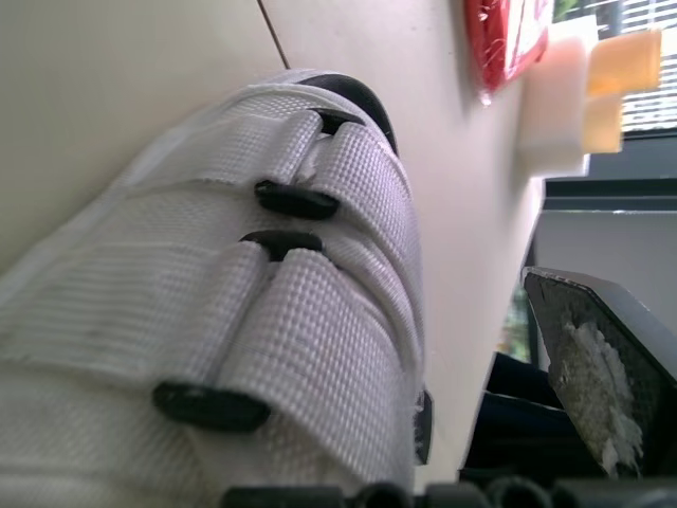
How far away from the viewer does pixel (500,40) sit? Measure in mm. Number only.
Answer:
288
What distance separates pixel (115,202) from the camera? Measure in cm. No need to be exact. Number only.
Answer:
9
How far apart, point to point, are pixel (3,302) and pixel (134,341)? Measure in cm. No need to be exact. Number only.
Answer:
3
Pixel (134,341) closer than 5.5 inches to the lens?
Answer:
Yes
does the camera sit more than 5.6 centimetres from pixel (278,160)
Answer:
Yes
